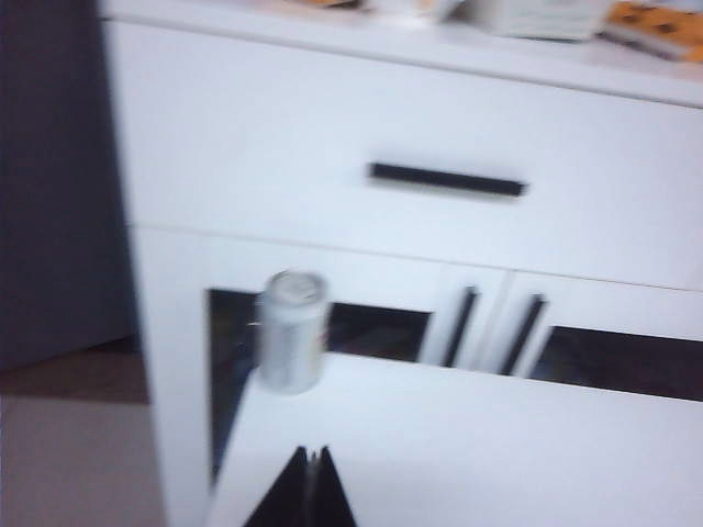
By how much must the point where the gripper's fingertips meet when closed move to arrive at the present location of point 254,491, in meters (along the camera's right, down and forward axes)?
(-0.078, 0.148, 0.316)

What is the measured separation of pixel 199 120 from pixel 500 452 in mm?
412

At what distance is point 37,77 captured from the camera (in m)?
1.053

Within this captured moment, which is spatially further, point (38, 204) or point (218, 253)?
point (38, 204)

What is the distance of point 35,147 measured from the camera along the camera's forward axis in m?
1.131

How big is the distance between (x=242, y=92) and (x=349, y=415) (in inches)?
12.33

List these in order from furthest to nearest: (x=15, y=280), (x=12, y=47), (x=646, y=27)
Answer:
(x=15, y=280), (x=12, y=47), (x=646, y=27)

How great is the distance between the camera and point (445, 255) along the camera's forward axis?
0.522 m

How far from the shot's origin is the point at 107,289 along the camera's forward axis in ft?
4.771

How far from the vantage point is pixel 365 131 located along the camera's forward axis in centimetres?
44.3

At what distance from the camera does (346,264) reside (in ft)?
1.735

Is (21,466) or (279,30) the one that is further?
(21,466)

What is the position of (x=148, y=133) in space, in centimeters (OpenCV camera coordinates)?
(-18.8, -11.6, 44.4)

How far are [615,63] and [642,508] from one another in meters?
0.398

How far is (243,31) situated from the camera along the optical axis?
15.61 inches

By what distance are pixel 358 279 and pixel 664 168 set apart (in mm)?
312

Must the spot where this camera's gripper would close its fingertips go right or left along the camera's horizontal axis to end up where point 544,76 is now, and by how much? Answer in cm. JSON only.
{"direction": "right", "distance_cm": 16.2}

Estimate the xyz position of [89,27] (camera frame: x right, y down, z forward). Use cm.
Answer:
(-57.2, -50.0, 105.4)

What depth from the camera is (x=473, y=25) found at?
1.587ft

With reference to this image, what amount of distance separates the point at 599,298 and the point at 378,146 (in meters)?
0.306

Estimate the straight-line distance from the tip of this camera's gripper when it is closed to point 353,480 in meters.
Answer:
0.368

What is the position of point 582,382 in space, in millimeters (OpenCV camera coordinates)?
(282, 150, 637)

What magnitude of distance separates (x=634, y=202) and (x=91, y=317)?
1.472m

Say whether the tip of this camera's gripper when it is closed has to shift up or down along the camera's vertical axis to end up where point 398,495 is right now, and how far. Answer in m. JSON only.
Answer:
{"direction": "down", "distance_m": 0.158}

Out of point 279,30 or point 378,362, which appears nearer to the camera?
point 279,30

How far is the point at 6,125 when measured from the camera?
1074mm

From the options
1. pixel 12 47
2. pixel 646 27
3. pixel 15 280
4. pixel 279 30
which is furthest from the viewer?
pixel 15 280
